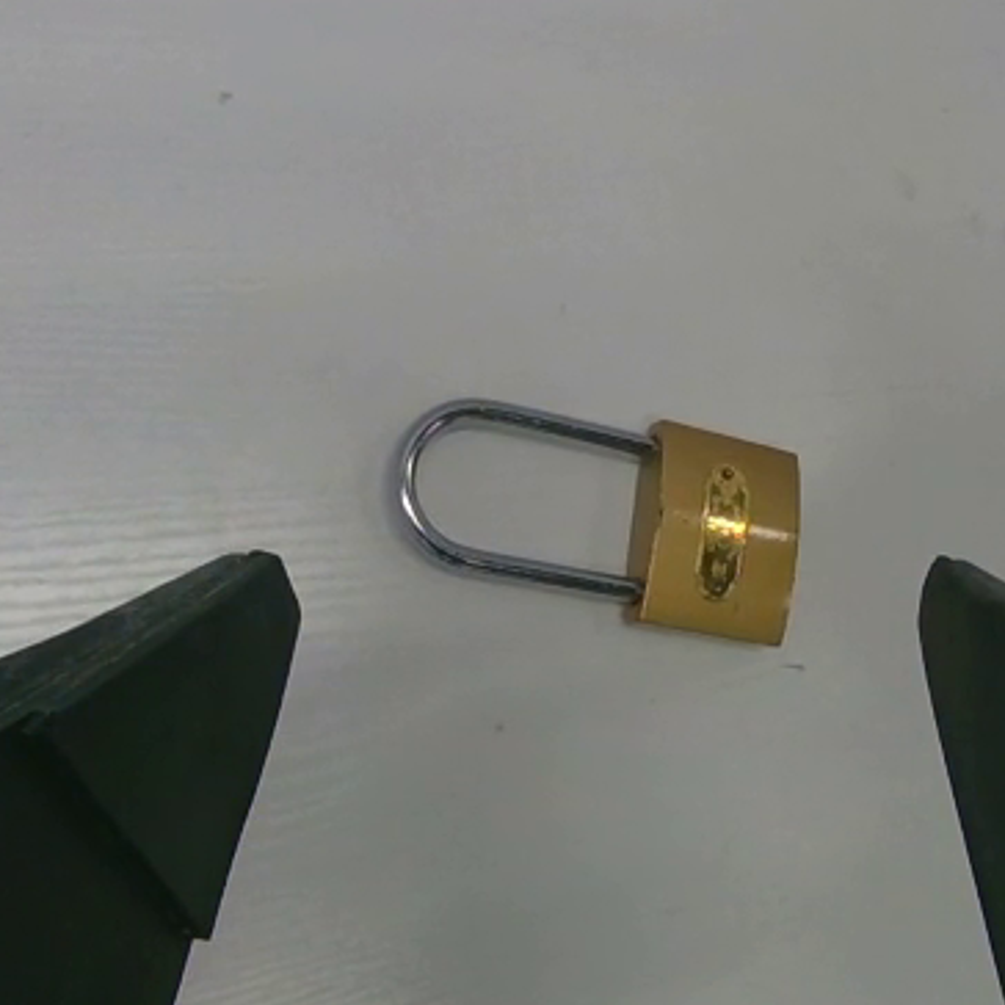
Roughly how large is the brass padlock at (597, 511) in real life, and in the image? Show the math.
Physical span ≈ 11.1 cm
Opposite edges: (399, 476), (796, 547)
Span in pixels = √((796 − 399)² + (547 − 476)²) = 403 px
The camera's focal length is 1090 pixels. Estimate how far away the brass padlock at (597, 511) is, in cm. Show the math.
Distance = focal length × physical span / span in pixels = 1090 × 11.1 / 403 = 30.0 cm
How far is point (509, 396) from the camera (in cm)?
29.5
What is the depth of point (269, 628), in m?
0.144
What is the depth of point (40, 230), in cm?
25.2
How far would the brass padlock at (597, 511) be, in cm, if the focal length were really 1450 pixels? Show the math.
Distance = focal length × physical span / span in pixels = 1450 × 11.1 / 403 = 39.9 cm
